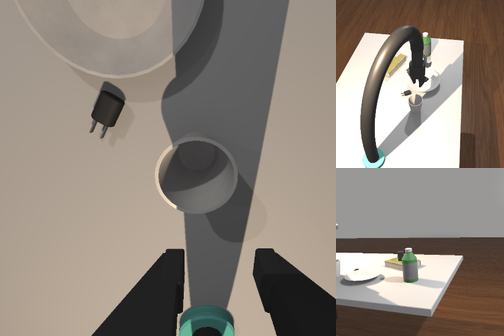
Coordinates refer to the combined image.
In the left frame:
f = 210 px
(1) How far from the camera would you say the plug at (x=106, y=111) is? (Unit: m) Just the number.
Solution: 0.233
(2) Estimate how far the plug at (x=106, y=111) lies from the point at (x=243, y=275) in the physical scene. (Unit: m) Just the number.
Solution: 0.294
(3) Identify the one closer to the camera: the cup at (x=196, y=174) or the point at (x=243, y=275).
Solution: cup at (x=196, y=174)
